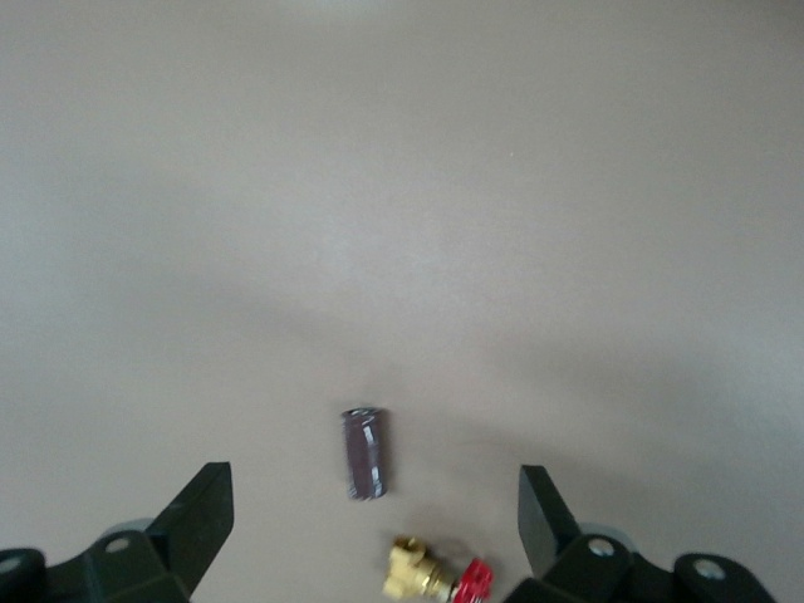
How far off is the red-handled brass valve from whoever took this picture? Tell me briefly.
=> Maybe 13.2 in.
distance camera the small dark cylindrical capacitor
Tell me briefly.
=> Around 13.7 in.
How long is the small dark cylindrical capacitor in reality? Tell me briefly.
=> About 2.6 in, I think.
